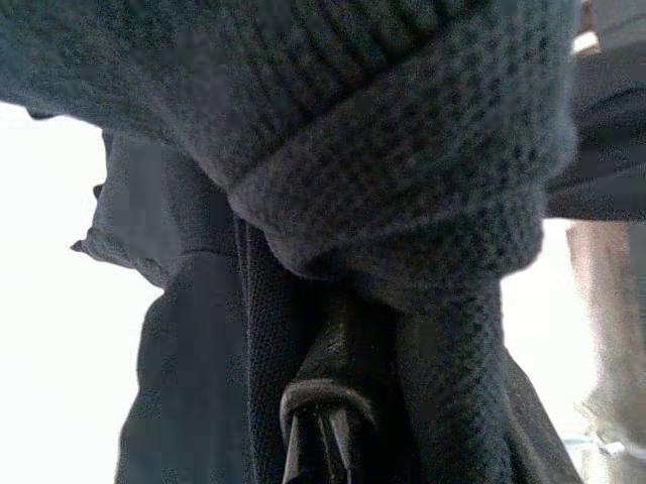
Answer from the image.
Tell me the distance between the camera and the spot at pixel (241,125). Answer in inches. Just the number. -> 2.1
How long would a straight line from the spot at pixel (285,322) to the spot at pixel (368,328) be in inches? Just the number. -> 0.7
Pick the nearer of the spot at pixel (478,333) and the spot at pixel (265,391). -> spot at pixel (478,333)
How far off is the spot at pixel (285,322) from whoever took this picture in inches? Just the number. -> 2.9
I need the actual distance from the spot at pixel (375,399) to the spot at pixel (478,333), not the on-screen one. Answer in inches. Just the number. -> 0.6
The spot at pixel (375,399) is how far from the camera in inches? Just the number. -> 2.2
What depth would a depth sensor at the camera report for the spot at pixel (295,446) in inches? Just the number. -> 2.2
